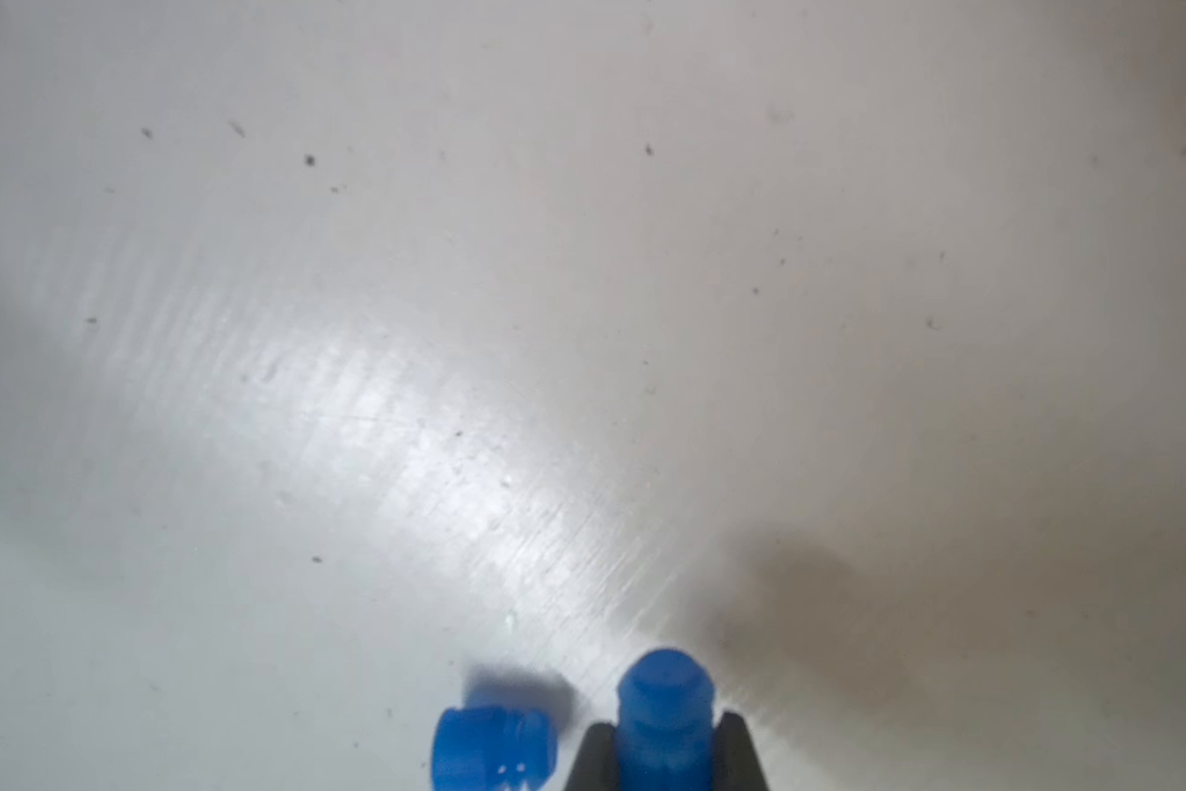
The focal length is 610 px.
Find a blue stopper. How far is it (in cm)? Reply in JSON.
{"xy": [667, 685], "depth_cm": 8.6}
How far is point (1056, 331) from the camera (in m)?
0.099
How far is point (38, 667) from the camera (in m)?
0.131
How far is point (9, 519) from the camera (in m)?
0.125
